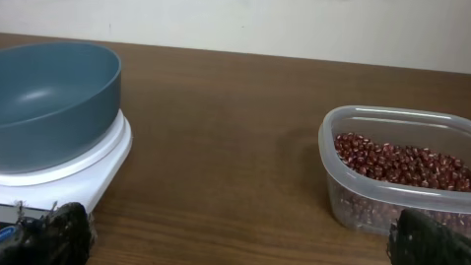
**which direction does the bowl at (27, 99) have to move sideways to be centered in the pic? Format: JSON**
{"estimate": "right"}

**Looking at this image, if the gripper moves 18 centimetres forward, will the fingertips travel beyond the bowl at (27, 99)? Format: JSON**
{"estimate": false}

